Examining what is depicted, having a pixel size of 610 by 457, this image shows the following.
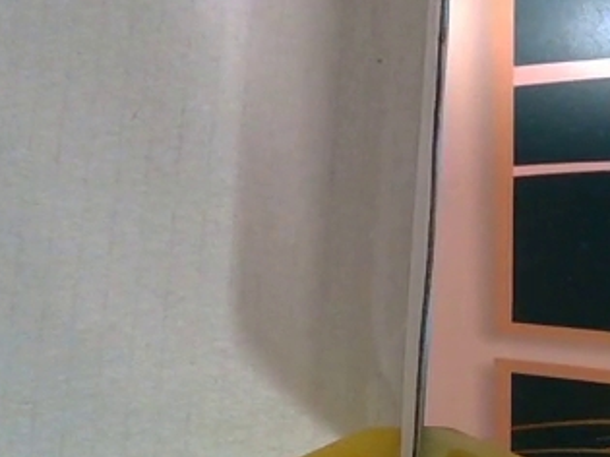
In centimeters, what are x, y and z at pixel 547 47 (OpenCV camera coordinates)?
(11.7, -8.7, 35.5)

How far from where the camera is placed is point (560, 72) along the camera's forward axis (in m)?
0.361

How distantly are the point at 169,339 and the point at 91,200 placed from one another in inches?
1.00

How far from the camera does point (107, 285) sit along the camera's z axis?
126mm

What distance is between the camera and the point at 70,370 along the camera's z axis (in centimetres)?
12.7

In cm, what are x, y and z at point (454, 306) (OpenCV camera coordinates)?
(9.2, 4.8, 46.8)

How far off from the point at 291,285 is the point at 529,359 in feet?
1.253

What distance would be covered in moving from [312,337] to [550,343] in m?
0.368

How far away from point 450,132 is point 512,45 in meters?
0.059

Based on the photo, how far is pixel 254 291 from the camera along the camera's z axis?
0.420ft

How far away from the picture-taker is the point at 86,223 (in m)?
0.125

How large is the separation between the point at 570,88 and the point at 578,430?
249 millimetres

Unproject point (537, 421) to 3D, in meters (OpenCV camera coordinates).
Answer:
(0.155, 0.129, 0.504)

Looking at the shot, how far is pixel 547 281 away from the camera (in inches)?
17.16

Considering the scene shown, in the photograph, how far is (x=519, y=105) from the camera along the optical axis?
377 millimetres

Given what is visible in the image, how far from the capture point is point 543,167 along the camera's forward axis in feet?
1.292

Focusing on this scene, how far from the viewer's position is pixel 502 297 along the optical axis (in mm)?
453
